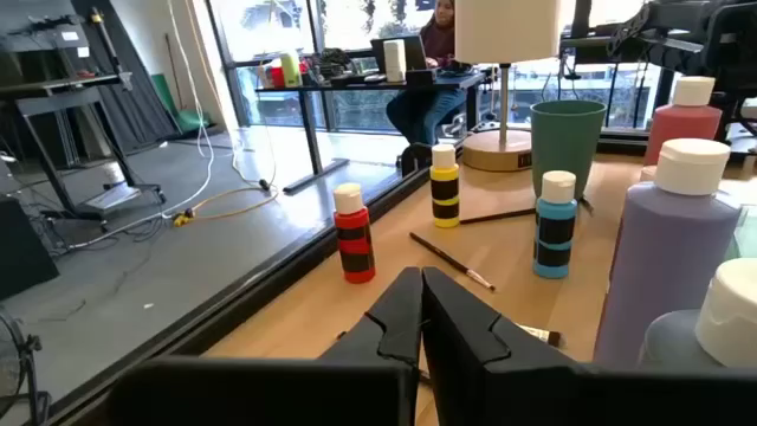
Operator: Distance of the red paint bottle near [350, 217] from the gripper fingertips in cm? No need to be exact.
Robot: 25
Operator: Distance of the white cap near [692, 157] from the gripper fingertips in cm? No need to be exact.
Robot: 16
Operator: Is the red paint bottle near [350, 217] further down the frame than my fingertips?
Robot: no
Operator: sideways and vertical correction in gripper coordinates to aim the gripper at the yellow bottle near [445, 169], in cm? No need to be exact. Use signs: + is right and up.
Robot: [6, -5]
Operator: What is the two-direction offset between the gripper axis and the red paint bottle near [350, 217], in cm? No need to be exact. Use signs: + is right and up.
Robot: [-4, -7]
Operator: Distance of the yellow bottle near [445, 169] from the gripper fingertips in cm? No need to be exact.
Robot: 35
